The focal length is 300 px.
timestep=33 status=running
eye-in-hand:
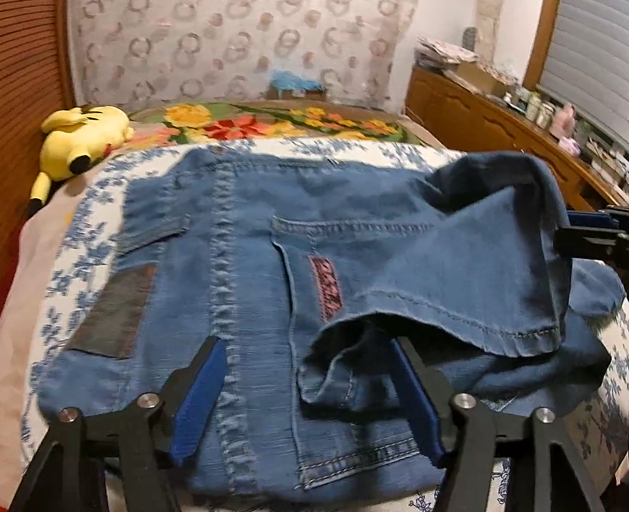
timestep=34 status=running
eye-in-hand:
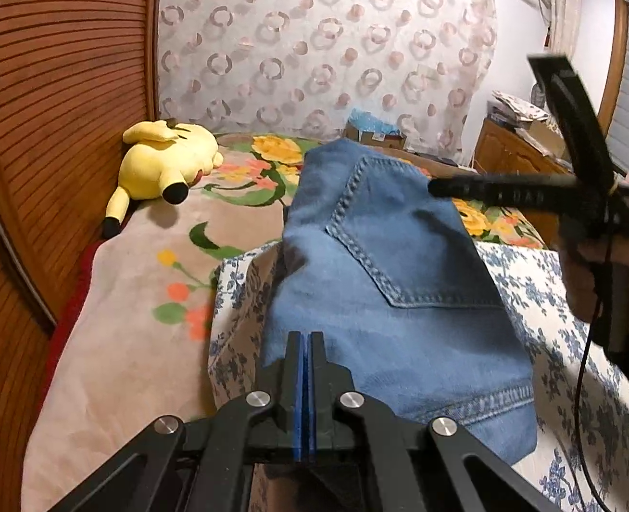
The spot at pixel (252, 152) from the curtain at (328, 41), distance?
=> 1026 mm
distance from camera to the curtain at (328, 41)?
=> 1408 mm
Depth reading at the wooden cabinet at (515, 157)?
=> 1532 mm
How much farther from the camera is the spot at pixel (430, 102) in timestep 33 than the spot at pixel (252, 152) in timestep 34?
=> 762 mm
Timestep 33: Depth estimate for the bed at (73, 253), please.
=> 173 mm
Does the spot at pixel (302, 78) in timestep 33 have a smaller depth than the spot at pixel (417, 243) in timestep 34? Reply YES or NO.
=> NO
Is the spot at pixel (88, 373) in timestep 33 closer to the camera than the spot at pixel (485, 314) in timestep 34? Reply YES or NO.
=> YES
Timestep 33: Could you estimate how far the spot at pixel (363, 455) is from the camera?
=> 100 mm
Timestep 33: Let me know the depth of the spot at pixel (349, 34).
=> 1514 mm
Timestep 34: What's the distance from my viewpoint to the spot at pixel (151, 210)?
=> 606 mm
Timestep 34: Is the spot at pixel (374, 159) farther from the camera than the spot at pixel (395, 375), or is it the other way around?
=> the spot at pixel (374, 159)
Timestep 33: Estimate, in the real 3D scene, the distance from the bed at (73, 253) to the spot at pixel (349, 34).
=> 2000 mm
